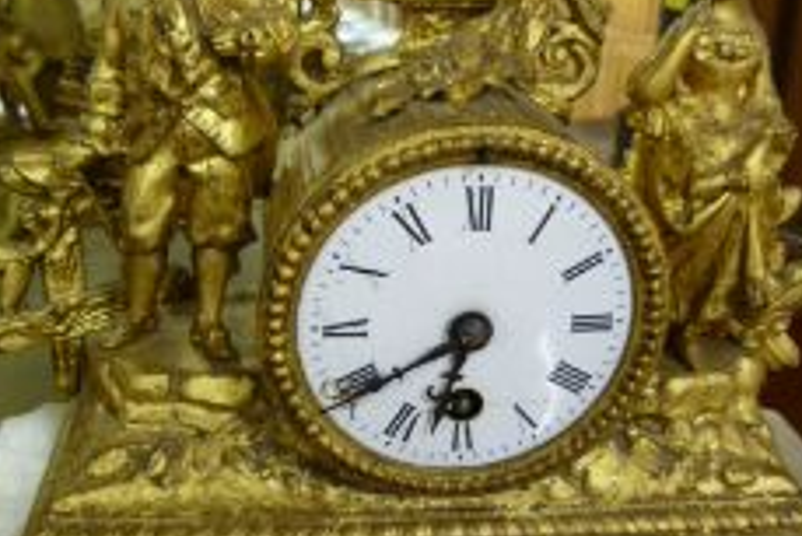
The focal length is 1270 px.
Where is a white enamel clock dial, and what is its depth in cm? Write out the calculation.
Position in the image: (436, 306)
Endpoints: (302, 373), (625, 257)
Size in pixels = sqrt((625 - 302)^2 + (373 - 257)^2) = 343 px
Real size ≈ 8.7 cm
Distance from the camera = focal length * real size / size in pixels = 1270 * 8.7 / 343 = 32.2 cm
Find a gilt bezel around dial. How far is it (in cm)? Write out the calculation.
Position in the image: (411, 169)
Endpoints: (267, 362), (653, 229)
Size in pixels = sqrt((653 - 267)^2 + (362 - 229)^2) = 408 px
Real size ≈ 10.0 cm
Distance from the camera = focal length * real size / size in pixels = 1270 * 10.0 / 408 = 31.1 cm
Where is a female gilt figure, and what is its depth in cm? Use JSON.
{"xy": [723, 152], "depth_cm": 33.9}
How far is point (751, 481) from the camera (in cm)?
35.2
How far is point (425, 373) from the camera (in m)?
0.328
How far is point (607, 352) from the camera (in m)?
0.333
